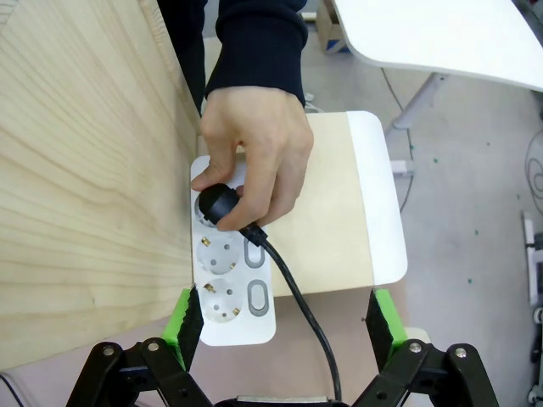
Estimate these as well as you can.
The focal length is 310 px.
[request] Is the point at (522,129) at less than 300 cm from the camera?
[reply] Yep
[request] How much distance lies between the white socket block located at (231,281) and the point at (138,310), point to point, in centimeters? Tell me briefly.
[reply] I get 12.6 cm.
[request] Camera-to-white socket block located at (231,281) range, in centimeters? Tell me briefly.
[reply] Roughly 26.2 cm from the viewpoint.
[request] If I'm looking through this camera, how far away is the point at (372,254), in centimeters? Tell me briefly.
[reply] I'd say 30.4 cm.
